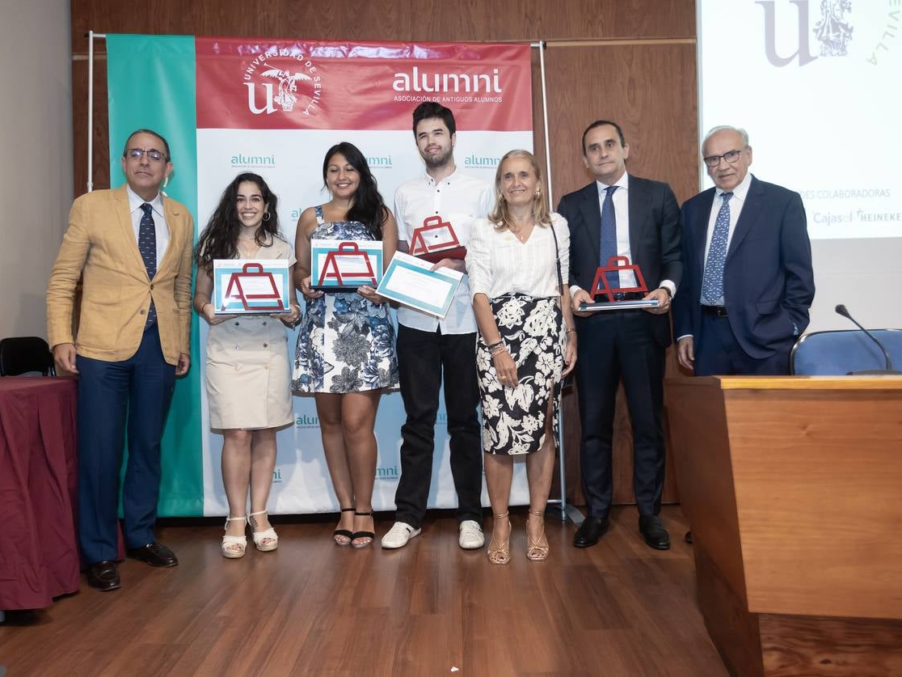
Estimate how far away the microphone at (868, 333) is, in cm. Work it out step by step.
Opposite edges: (844, 304), (857, 375)
Physical span parallel to the image plane ~ 18.0 cm
Apparent span = sqrt((857 - 844)**2 + (375 - 304)**2) = 72 px
Focal length ~ 740 px
Depth = focal length * physical span / apparent span = 740 * 18.0 / 72 = 185.0 cm
